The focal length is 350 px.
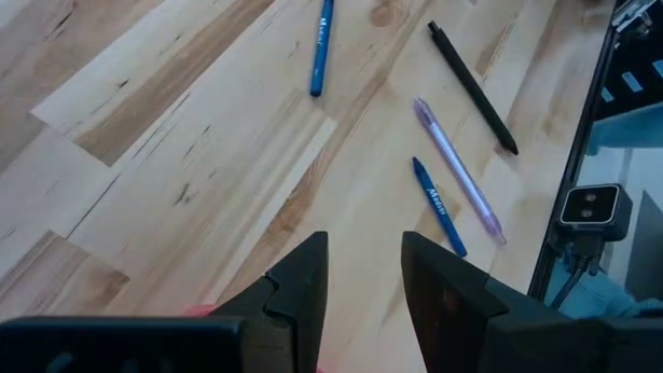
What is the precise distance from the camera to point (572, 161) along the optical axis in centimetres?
37.1

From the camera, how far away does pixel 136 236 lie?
0.605 feet

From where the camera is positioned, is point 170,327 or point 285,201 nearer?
point 170,327

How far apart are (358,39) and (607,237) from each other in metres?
0.273

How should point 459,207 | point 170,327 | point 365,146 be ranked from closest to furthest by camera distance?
point 170,327 → point 365,146 → point 459,207

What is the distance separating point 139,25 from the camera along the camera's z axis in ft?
0.667

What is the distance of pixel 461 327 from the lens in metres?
0.067

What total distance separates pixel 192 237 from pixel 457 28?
0.296m

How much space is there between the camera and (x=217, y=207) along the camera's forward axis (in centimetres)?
20.5

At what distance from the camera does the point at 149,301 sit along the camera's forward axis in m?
0.182

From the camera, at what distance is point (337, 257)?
234 mm

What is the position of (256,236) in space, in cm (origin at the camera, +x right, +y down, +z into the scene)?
(-4.6, 3.0, 21.2)

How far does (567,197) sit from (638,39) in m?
0.422

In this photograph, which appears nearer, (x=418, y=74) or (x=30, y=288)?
(x=30, y=288)

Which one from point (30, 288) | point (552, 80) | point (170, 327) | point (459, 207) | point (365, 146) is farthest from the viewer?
point (552, 80)

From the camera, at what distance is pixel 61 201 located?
173mm

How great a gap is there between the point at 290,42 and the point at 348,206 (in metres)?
0.122

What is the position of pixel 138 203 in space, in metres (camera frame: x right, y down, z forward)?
(-0.103, 0.009, 0.188)

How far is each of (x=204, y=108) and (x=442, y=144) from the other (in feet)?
0.605

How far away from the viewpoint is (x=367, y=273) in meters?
0.241

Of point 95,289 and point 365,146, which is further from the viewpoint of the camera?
point 365,146

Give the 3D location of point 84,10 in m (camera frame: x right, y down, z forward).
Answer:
(-0.135, -0.096, 0.192)

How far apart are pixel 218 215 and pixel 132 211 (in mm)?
44
